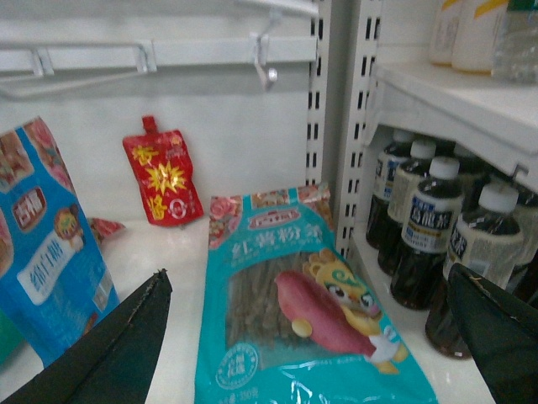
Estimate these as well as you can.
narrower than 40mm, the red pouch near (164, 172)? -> No
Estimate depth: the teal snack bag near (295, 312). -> 337mm
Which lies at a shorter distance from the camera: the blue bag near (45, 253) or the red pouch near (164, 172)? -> The blue bag
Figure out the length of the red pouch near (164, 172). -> 175mm
